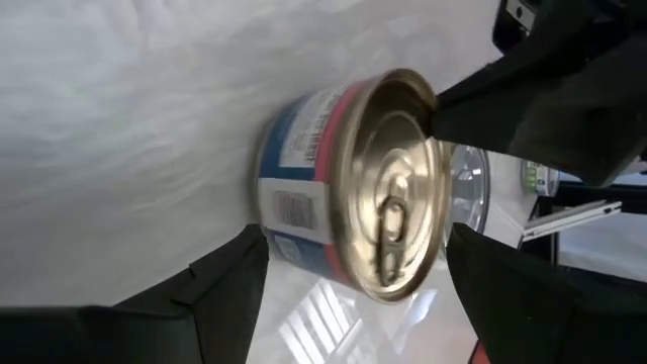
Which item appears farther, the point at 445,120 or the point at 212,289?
the point at 445,120

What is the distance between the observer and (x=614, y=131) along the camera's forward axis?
124mm

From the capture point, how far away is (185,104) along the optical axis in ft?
0.340

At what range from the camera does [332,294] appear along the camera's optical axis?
0.166 meters

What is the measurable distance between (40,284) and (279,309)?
84 millimetres

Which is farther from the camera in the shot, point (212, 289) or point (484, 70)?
point (484, 70)

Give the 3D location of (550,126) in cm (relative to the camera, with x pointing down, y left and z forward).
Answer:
(-2.4, -9.2, 13.3)

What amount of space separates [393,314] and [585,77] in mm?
166

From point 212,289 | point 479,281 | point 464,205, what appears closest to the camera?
point 212,289

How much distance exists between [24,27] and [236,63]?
5.5 centimetres

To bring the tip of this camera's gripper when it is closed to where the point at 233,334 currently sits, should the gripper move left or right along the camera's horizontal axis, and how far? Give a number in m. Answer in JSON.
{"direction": "left", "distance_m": 0.032}

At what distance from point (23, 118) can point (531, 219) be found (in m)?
0.582

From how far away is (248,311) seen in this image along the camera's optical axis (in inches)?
3.39

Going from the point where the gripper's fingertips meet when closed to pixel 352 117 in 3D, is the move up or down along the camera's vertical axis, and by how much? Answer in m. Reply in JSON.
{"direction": "up", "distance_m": 0.039}

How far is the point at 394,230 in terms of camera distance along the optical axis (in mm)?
121

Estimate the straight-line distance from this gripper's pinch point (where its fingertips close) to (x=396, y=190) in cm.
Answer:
2.7

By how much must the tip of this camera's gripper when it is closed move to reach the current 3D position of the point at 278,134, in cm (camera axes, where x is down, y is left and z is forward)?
(-3.7, 2.7, 0.5)

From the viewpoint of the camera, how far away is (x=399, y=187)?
0.124 meters

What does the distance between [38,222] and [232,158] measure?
5.6 cm

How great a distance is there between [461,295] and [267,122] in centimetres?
9.0

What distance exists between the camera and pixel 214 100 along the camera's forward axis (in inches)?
4.35

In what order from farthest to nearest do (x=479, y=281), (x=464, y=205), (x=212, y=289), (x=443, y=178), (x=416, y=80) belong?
(x=464, y=205) → (x=443, y=178) → (x=416, y=80) → (x=479, y=281) → (x=212, y=289)

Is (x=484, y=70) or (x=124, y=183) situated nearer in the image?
(x=124, y=183)

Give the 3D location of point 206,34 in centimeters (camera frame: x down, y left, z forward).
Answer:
(-4.9, 3.9, 10.6)

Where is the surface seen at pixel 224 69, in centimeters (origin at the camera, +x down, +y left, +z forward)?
(-4.0, 3.5, 11.2)

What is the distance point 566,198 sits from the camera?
1.706 feet

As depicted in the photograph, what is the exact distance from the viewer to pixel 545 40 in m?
0.137
